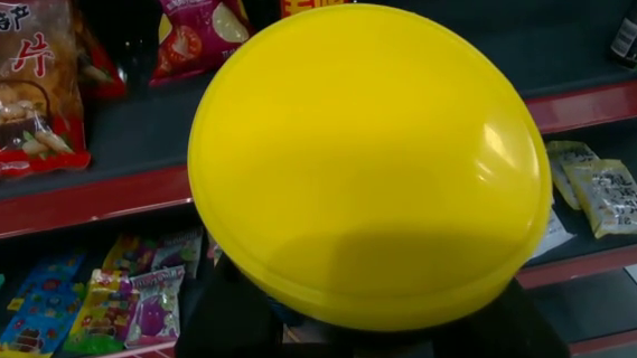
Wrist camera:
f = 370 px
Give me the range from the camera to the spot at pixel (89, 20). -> Approx. 525 millimeters
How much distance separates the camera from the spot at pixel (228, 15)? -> Approx. 477 millimeters
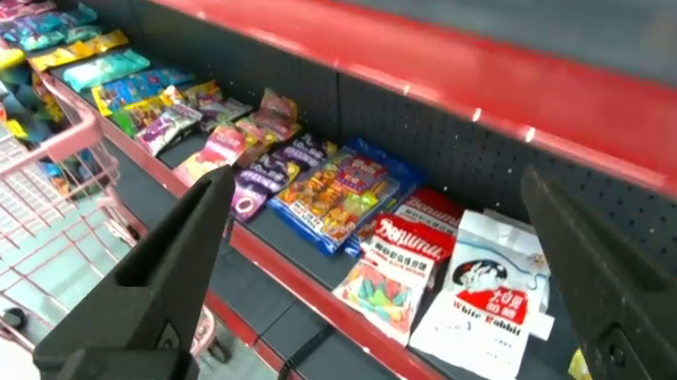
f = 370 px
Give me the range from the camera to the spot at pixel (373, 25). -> Approx. 225 millimeters
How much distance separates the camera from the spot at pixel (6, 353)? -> Approx. 1122 millimeters
